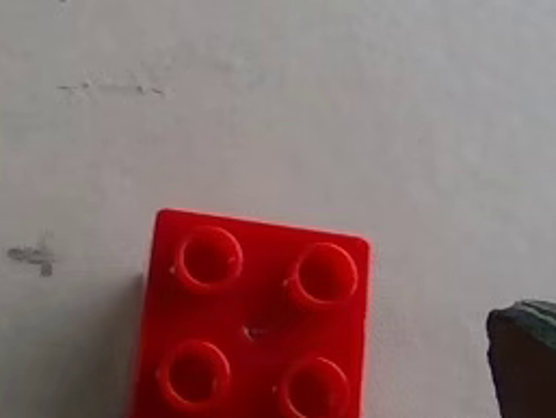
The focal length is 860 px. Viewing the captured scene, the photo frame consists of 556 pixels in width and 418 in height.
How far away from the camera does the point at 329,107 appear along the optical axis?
16.6 cm

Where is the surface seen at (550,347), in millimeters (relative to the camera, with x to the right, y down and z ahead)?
(27, 14, 91)

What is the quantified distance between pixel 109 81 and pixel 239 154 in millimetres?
28

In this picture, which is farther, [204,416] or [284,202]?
[284,202]

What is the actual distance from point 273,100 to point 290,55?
1.1 cm

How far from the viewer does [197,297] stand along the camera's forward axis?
0.117 meters

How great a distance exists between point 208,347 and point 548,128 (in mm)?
92

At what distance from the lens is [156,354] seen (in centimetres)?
11.4

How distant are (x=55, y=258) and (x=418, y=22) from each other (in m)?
0.086

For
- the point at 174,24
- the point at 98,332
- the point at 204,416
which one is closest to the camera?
the point at 204,416

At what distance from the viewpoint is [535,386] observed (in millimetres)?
94

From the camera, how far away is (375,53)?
0.172 meters

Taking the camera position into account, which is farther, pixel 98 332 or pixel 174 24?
pixel 174 24

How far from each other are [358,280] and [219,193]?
0.042 meters

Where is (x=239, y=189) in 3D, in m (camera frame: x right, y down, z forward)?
(-0.007, -0.003, 0.157)

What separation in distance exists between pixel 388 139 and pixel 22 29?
7.2 cm

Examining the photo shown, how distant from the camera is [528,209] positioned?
0.166 metres

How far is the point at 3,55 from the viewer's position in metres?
0.156

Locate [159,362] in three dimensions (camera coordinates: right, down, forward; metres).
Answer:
(-0.016, 0.021, 0.113)

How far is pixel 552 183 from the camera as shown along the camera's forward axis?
0.555 ft

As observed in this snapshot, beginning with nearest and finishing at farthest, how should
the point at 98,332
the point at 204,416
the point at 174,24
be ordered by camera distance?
the point at 204,416 < the point at 98,332 < the point at 174,24

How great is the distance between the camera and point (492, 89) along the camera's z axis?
174mm
